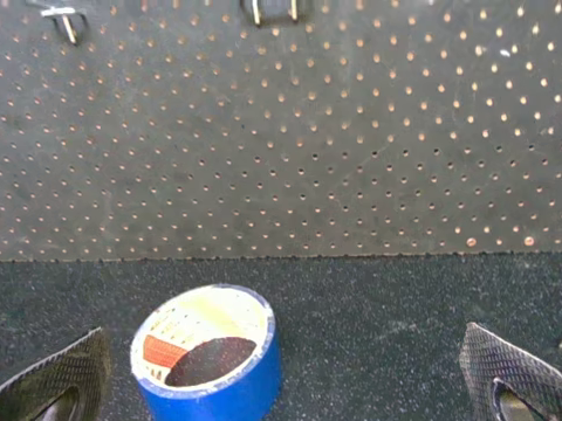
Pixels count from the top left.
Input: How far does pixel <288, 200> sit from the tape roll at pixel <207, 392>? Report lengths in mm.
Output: 188 mm
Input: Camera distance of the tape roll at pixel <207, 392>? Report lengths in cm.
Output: 20.5 cm
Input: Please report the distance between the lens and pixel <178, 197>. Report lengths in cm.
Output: 36.5 cm
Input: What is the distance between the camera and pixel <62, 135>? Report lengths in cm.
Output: 35.0 cm
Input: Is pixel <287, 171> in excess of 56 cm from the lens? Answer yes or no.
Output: no
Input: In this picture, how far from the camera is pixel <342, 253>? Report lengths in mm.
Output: 371 mm
